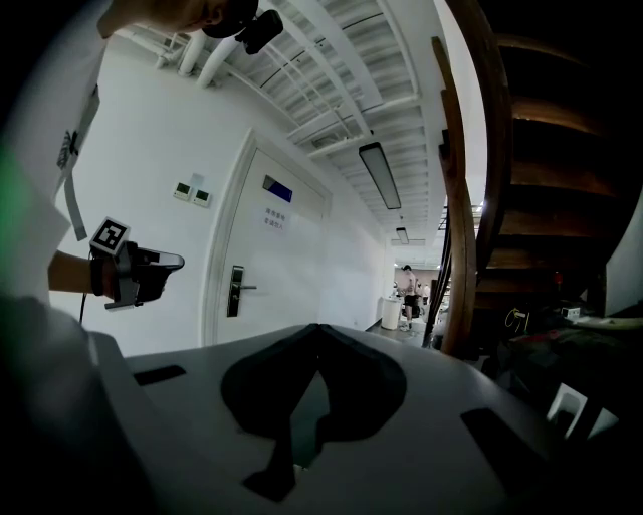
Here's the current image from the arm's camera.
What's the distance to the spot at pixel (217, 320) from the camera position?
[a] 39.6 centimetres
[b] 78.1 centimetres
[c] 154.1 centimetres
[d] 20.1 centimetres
b
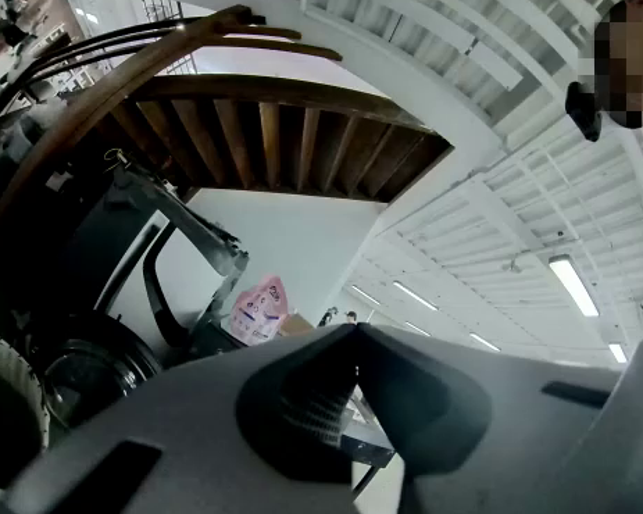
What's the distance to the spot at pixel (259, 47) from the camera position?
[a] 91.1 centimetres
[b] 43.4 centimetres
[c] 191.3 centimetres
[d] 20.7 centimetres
a
